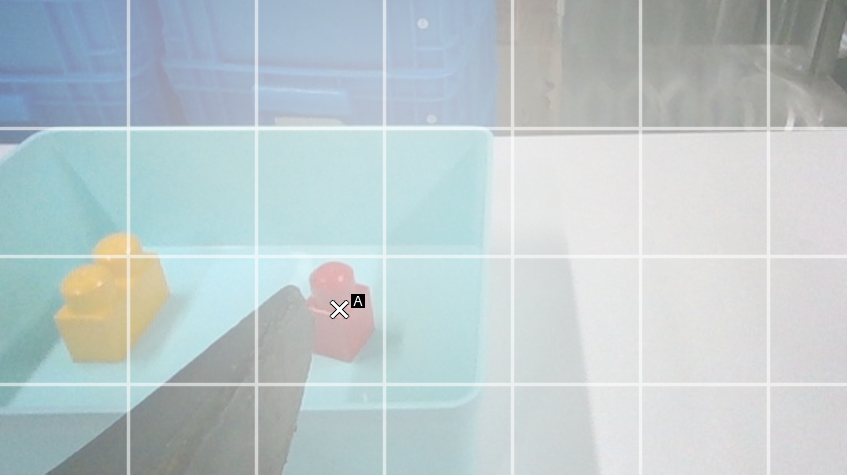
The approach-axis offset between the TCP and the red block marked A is 8.4 inches.
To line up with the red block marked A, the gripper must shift left.
